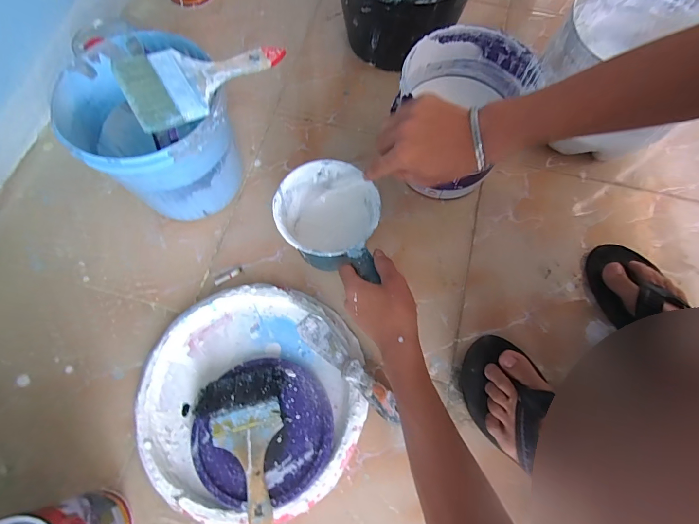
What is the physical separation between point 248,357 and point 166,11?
76.4 centimetres

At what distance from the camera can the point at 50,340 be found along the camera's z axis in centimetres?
55.1

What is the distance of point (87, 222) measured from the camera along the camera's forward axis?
615mm

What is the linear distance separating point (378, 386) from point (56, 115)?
1.779 feet

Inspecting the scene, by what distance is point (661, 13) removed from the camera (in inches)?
24.14

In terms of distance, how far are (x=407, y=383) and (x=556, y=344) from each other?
1.023 feet

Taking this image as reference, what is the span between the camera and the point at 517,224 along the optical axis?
62.3 centimetres

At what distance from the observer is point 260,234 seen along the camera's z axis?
61.5cm

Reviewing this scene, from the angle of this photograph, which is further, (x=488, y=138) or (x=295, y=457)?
(x=295, y=457)

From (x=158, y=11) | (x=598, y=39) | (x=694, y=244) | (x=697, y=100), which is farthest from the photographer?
(x=158, y=11)

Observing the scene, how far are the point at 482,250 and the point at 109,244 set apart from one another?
0.616 m

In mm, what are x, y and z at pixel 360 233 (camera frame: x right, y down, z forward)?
(16, -43, 550)

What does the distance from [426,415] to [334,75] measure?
2.176 ft

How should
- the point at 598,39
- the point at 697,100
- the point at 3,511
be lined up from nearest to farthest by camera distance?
the point at 697,100, the point at 3,511, the point at 598,39

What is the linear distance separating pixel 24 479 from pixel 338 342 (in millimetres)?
453

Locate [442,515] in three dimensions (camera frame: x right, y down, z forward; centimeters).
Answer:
(7.6, 20.8, 29.9)

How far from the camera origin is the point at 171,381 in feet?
1.715

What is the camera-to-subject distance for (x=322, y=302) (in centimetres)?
57.2

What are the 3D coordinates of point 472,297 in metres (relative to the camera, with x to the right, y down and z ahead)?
(0.195, 0.057, 0.581)

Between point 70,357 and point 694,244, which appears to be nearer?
point 70,357

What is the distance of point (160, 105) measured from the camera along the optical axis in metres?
0.424

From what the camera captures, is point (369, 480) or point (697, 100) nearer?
point (697, 100)

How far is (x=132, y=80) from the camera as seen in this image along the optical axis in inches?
16.71
